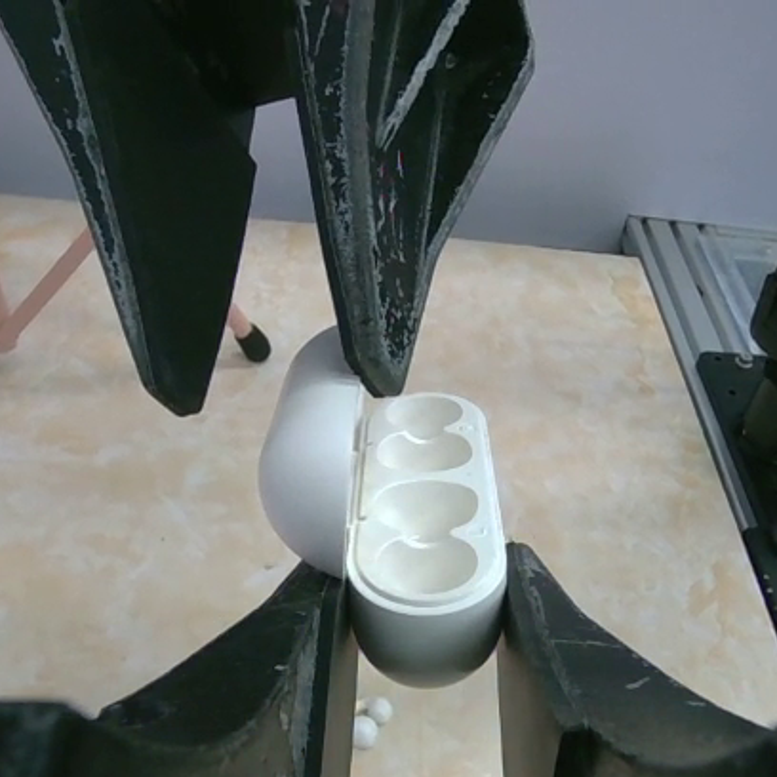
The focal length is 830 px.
> How long is the white charging case located at (379, 503) from one end to the other?
54mm
> What's the distance from my viewpoint to the white charging case located at (379, 503)?
126mm
